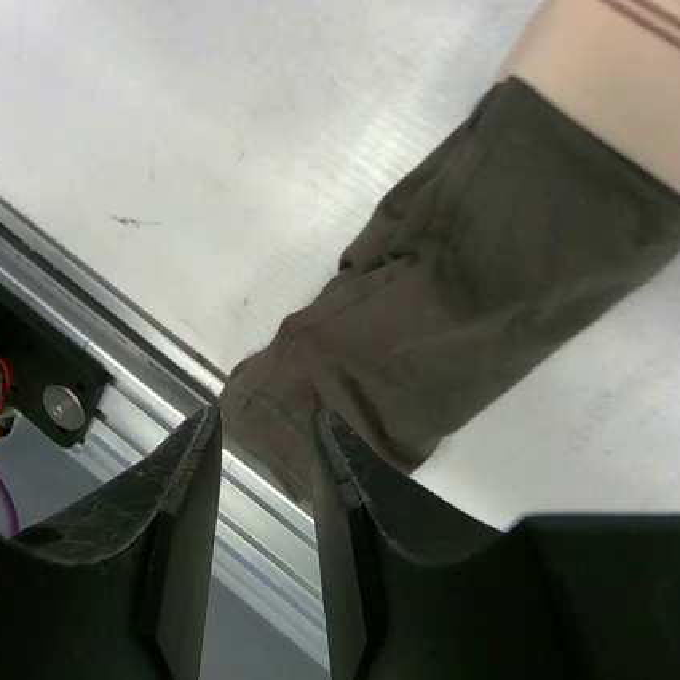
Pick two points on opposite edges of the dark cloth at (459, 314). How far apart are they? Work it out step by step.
Physical size ≈ 7.7 cm
Endpoints: (369, 224), (523, 377)
Size in the image = sqrt((523 - 369)^2 + (377 - 224)^2) = 217 px
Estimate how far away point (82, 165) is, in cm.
30.3
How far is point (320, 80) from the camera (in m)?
0.236
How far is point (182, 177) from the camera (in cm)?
28.1
